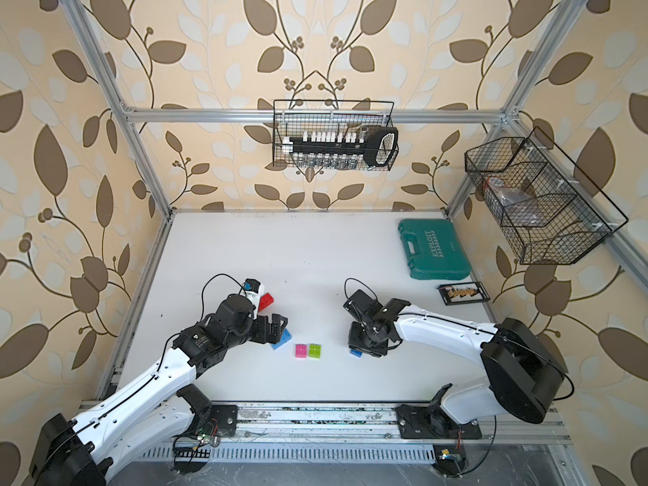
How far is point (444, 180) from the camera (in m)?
1.139
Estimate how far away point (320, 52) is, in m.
0.809
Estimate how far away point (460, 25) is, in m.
0.764
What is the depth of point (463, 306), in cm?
95.3
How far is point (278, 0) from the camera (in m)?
0.729
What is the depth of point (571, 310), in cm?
74.9
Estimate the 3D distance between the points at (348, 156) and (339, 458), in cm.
78.4
